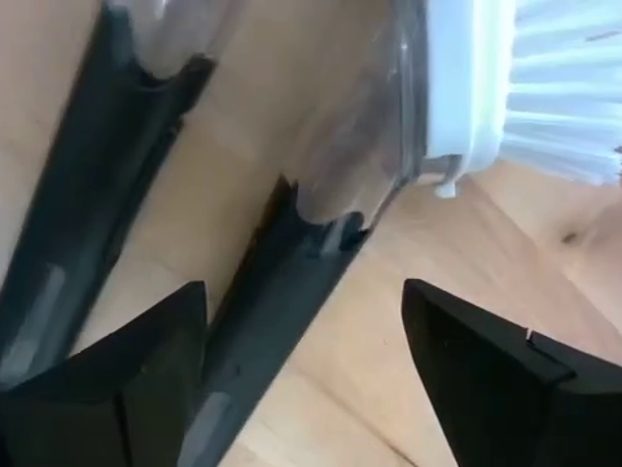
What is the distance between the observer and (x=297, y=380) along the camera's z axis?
153 mm

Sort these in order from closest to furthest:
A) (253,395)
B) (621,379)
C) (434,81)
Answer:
(621,379) < (434,81) < (253,395)

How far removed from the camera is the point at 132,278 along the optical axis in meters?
0.13

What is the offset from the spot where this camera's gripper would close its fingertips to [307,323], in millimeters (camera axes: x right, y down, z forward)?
(-3, 7, 10)

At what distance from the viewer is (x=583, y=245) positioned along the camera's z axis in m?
0.14

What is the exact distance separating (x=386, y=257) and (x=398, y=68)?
6.3 cm

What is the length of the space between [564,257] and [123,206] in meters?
0.14

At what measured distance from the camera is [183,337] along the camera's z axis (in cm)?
8.0

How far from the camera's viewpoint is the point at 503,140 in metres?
0.10

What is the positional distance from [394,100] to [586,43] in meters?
0.04

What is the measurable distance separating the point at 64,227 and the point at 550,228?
145mm

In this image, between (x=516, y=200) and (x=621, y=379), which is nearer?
(x=621, y=379)

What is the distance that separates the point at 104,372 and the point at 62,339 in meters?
0.08

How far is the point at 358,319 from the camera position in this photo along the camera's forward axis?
0.15m

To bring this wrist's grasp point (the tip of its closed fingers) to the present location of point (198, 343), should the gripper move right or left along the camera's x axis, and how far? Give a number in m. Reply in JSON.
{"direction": "left", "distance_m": 0.027}

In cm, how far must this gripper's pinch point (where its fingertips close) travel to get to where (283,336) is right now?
1.6

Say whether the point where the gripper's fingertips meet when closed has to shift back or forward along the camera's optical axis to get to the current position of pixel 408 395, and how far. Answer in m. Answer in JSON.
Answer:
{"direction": "forward", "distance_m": 0.049}

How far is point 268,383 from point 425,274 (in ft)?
0.20

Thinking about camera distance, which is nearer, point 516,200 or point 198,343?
point 198,343

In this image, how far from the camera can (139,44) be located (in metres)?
0.11

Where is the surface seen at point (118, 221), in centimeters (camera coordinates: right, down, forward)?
(-5.5, -0.3, 11.5)

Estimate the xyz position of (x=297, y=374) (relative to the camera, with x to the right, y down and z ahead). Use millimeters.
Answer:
(-5, 51, 152)

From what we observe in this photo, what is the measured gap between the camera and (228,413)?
0.12 metres

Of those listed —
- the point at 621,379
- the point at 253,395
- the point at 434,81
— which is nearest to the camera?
the point at 621,379

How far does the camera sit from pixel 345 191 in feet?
0.35

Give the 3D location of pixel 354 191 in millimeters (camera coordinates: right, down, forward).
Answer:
(11, -10, 106)
